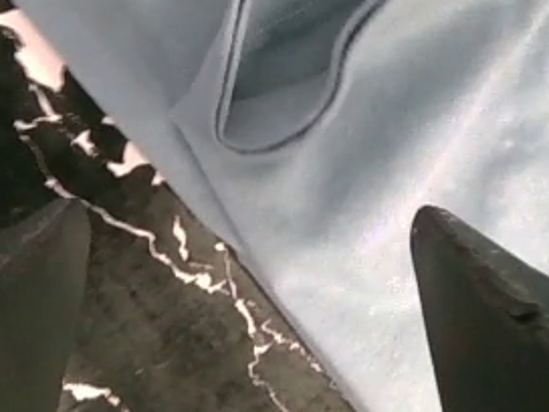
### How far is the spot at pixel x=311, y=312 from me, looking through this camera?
207 millimeters

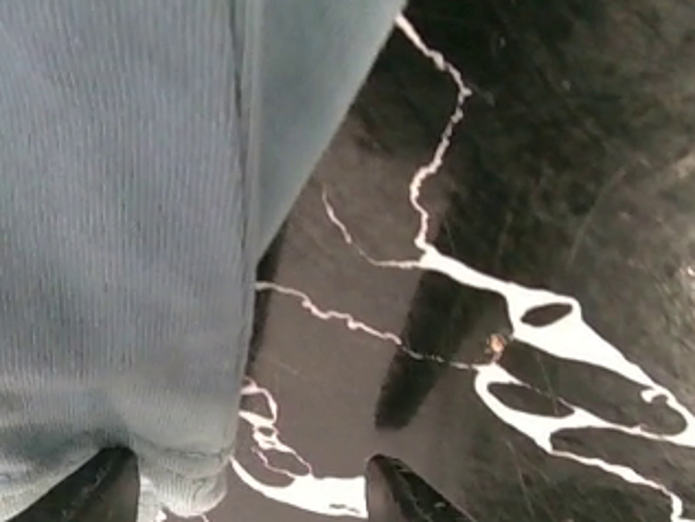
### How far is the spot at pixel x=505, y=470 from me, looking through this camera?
153 millimeters

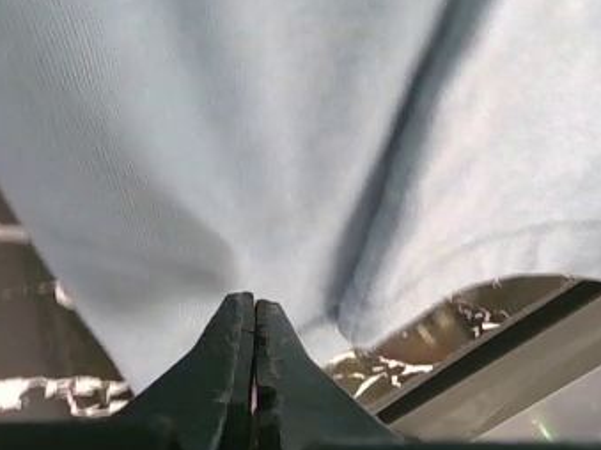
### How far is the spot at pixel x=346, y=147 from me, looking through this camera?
140 millimeters

